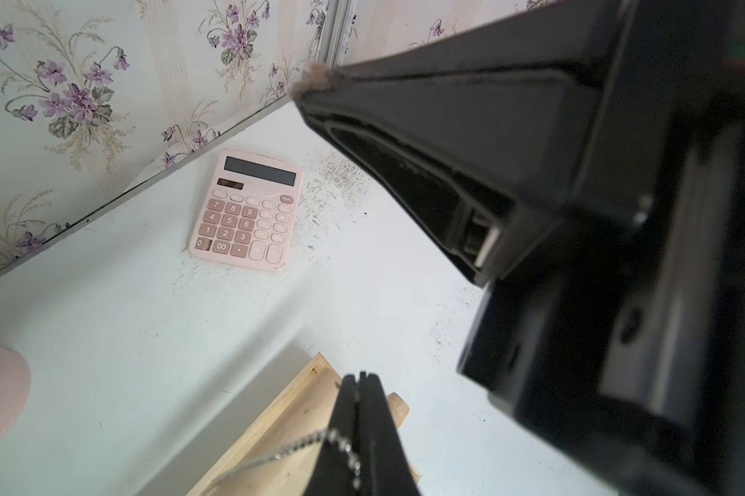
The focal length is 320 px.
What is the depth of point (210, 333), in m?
0.35
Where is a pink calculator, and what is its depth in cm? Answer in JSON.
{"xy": [244, 224], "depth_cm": 41.3}
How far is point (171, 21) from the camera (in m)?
0.36
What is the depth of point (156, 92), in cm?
39.7
